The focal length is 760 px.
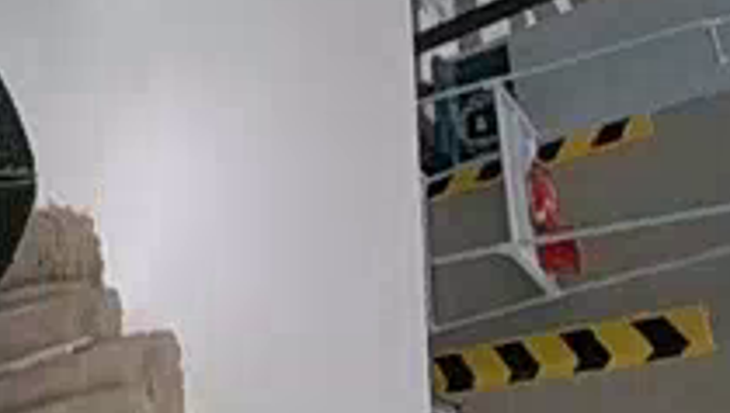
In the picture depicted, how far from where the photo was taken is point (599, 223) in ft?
7.194

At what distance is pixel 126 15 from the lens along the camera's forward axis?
1.013 feet

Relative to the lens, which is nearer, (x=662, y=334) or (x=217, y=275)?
(x=217, y=275)

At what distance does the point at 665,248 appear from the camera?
6.734 ft

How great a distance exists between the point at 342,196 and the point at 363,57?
126 millimetres

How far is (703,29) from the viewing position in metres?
2.250

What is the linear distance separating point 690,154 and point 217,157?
204.9 centimetres

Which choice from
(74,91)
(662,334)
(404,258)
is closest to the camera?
(74,91)

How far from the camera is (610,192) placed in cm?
221.9

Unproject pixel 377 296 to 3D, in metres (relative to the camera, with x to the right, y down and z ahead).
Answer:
(0.005, 0.051, 0.434)

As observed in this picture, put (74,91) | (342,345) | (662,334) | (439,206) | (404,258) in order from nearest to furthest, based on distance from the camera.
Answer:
(74,91), (342,345), (404,258), (662,334), (439,206)

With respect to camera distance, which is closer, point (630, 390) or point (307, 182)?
point (307, 182)

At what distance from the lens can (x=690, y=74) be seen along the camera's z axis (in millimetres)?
2246

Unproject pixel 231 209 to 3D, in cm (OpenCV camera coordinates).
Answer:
(-6.1, 0.1, 33.6)

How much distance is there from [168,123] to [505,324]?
194.9cm

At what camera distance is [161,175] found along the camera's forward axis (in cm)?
29.9

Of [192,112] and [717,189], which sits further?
[717,189]

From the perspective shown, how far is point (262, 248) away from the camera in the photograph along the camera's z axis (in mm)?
350

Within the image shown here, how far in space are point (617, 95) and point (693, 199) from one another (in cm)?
42.2

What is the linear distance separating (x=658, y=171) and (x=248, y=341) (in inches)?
80.50

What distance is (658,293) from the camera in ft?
6.611

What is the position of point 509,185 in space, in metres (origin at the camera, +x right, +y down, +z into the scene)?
(0.364, -0.056, 1.992)

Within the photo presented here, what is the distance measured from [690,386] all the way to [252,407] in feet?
6.967
